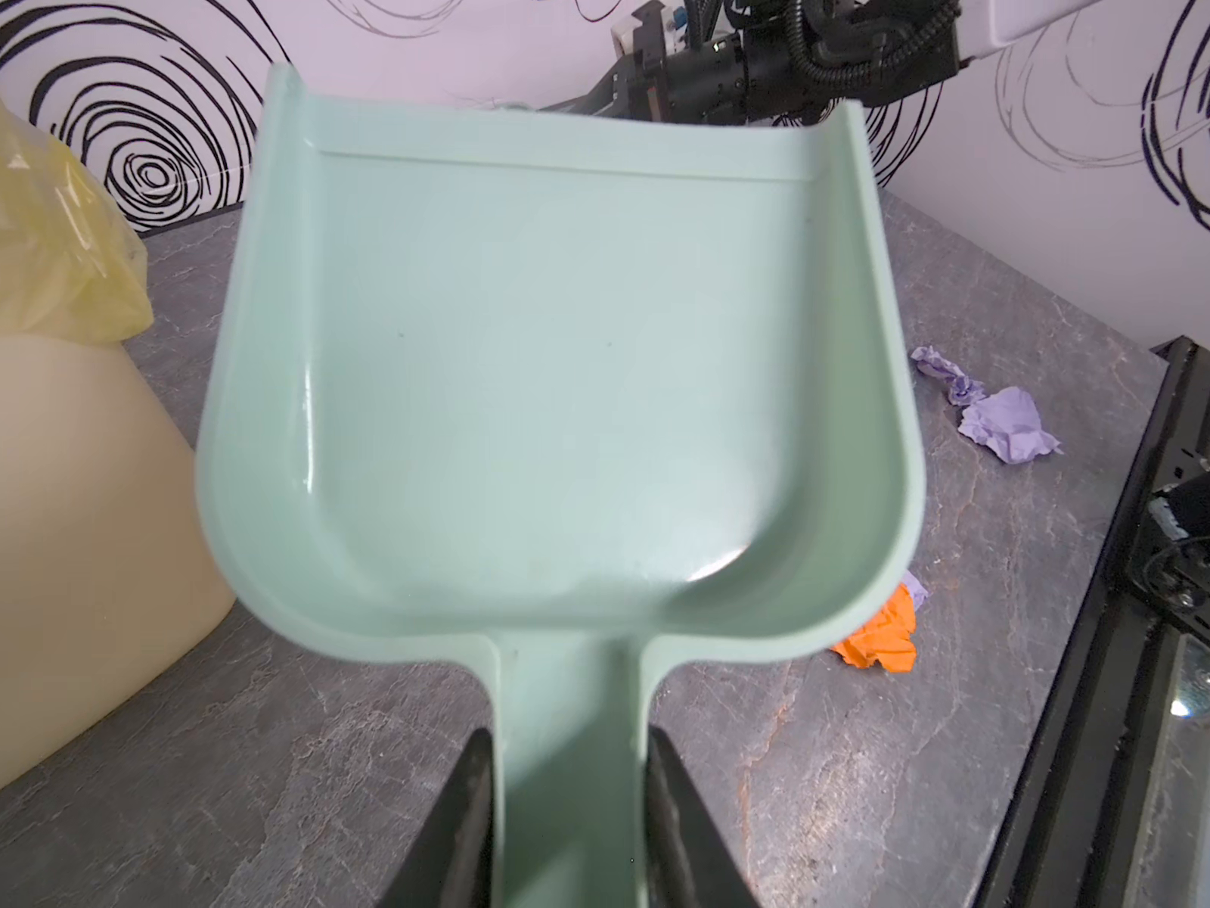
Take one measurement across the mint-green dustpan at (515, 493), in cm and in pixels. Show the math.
Actual span ≈ 13.4 cm
Endpoints: (197, 472), (920, 521)
Apparent span = √((920 - 197)² + (521 - 472)²) = 725 px
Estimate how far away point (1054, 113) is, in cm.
57.0
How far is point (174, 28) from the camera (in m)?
0.40
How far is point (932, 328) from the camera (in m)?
0.53
